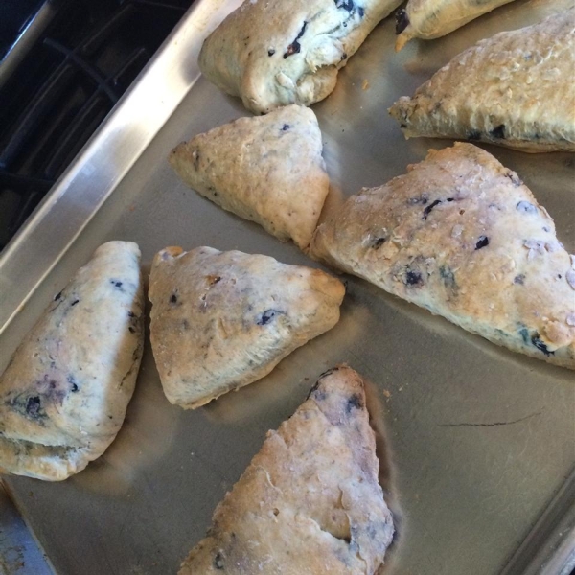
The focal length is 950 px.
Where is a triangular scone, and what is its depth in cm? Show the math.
Location: (306, 495)
Edges: (246, 574), (367, 411)
Size in the image = √((367 − 246)² + (574 − 411)²) = 203 px
True size ≈ 9.5 cm
Depth = focal length × true size / size in the image = 950 × 9.5 / 203 = 44.5 cm
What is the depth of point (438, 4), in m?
0.496
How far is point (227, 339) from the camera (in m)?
0.480
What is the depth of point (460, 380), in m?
0.455
